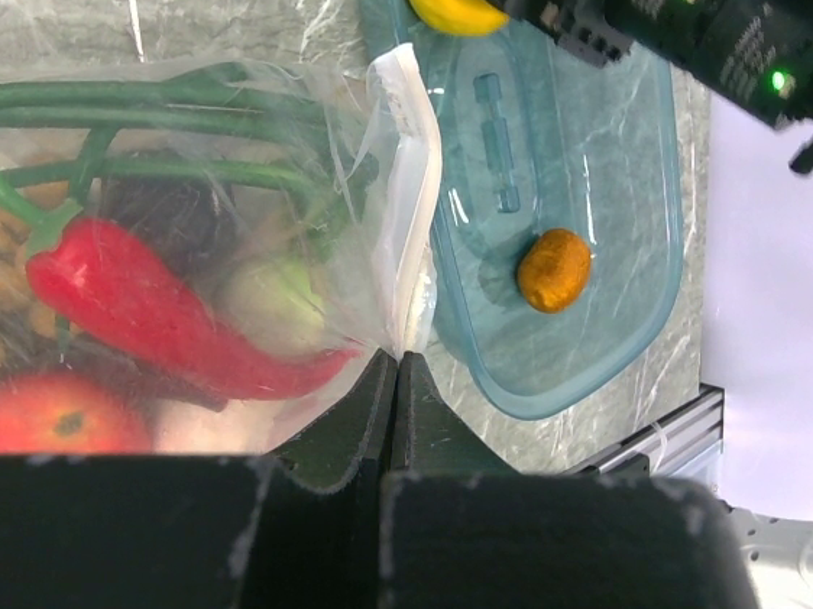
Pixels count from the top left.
To approach the red chili at 91,271 from its side facing away from the gripper, should you come in from the right or left, in the camera's view?
Answer: Left
To tow the red chili at 91,271 toward the nearer side edge of the picture, do you pull it right?
Answer: No
